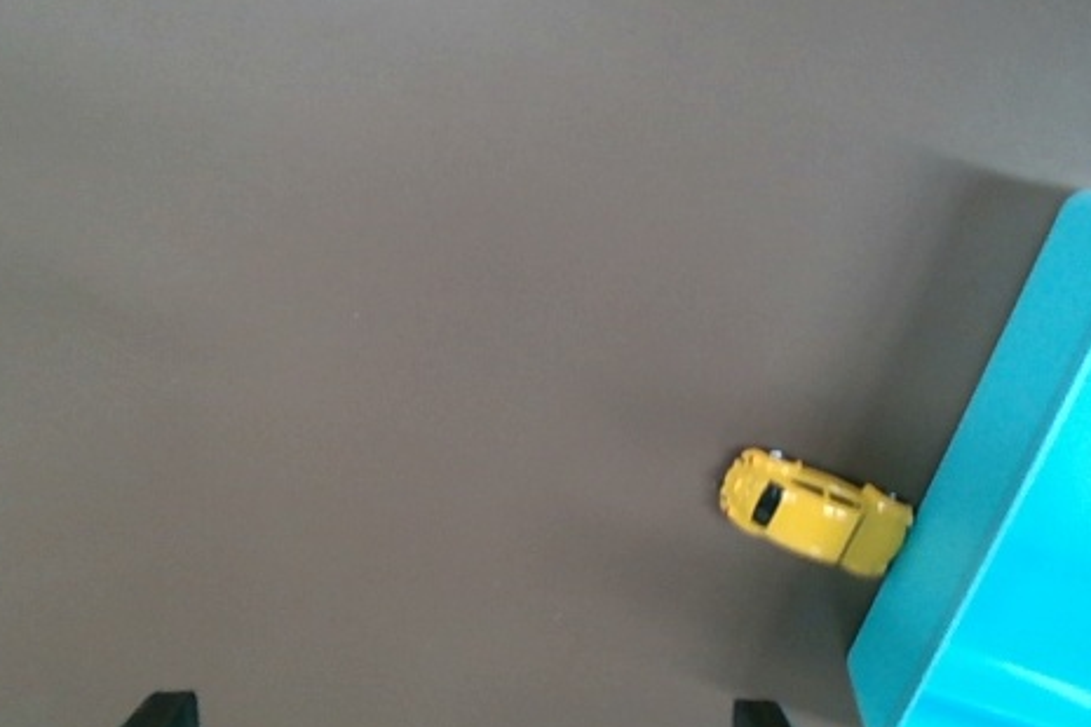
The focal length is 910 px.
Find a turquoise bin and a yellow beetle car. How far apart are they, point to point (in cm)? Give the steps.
Turquoise bin: pixel (1068, 648), depth ≈ 54.1 cm
Yellow beetle car: pixel (827, 519), depth ≈ 49.4 cm
Difference in the image plane ≈ 18.3 cm
Depth difference = 54.1 - 49.4 = 4.7 cm
Distance = √(difference in the image plane² + depth difference²) = √(18.3² + 4.7²) = 18.9 cm
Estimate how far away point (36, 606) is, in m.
0.582
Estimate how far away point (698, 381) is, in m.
0.512
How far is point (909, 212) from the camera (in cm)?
47.9
